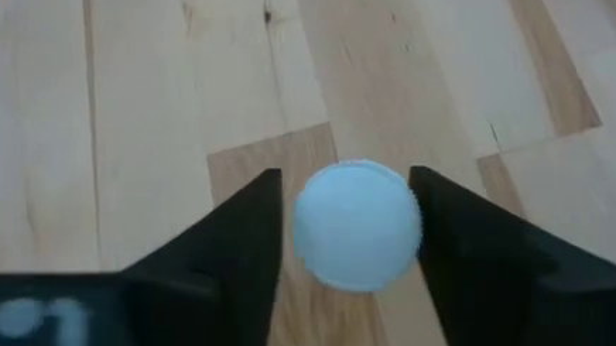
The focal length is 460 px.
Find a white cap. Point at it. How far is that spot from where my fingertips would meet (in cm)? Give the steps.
Where the fingertips would meet: at (351, 189), depth ≈ 11.0 cm
White cap: at (356, 215), depth ≈ 8.9 cm
Ahead = object depth - fingertip depth = 8.9 - 11.0 = -2.1 cm
Right of the fingertips ≈ -0.1 cm
Down from the fingertips ≈ 0.2 cm
Distance = √(ahead² + right² + down²) = √((-2.1)² + (-0.1)² + 0.2²) = 2.1 cm
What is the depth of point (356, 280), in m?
0.09
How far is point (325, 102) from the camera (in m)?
0.17
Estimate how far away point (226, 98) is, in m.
0.17
